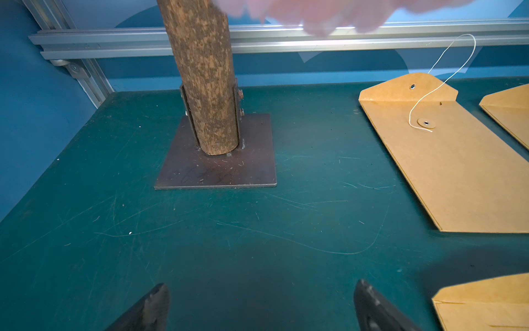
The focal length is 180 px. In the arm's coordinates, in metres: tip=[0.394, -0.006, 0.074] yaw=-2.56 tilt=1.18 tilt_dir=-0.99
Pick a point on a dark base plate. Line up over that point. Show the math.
Dark base plate: at (245, 168)
Where the gripper would land: (261, 308)
Offset right in the picture ≈ -0.020 m
Offset up in the picture ≈ 0.139 m
Picture right, in the arm's axes = (cos(yaw), sin(yaw)) = (cos(-2.56), sin(-2.56)) = (-0.836, -0.549)
Picture up, in the arm's axes = (-sin(yaw), cos(yaw)) = (0.549, -0.836)
Move = offset right · picture right + offset up · picture up = -0.020 · (-0.836, -0.549) + 0.139 · (0.549, -0.836) = (0.093, -0.105) m
Goal = tip + move = (0.394, -0.006) + (0.093, -0.105) = (0.487, -0.111) m
Distance to move = √(0.093² + (-0.105)²) = 0.140 m
Lined up before the move (within 0.02 m)? 0.140 ≥ 0.02, so no
